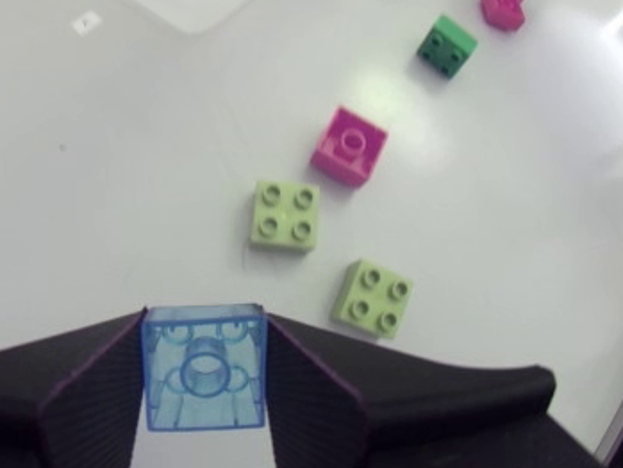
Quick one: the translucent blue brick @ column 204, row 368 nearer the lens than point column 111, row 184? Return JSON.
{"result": true}

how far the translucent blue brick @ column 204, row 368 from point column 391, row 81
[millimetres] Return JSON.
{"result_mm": 219}

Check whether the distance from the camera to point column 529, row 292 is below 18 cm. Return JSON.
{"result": false}

